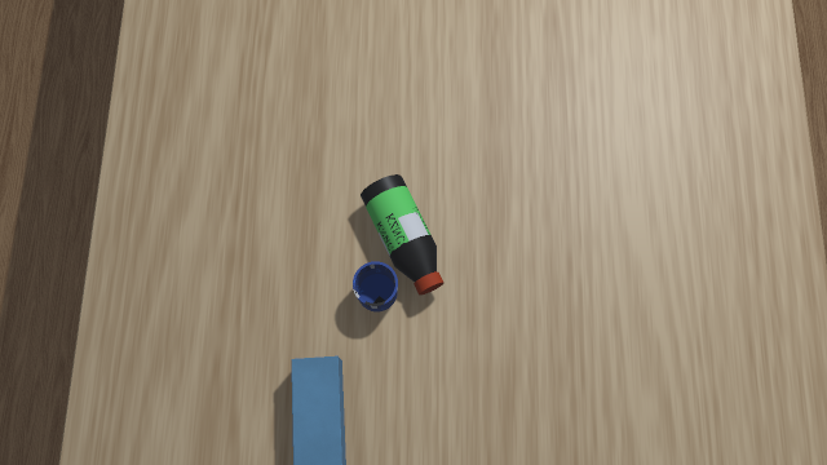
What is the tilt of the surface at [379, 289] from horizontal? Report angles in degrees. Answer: Around 0 degrees.
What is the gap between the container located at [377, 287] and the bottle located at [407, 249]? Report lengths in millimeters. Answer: Around 6 mm.
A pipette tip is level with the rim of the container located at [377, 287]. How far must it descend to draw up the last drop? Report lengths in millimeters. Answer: Around 41 mm.
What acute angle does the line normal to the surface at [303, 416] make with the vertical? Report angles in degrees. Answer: Around 0 degrees.
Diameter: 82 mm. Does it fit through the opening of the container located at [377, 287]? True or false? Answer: False.
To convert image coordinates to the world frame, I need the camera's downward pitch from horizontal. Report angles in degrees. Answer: Around 74 degrees.
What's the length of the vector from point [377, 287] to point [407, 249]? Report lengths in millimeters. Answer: Around 65 mm.
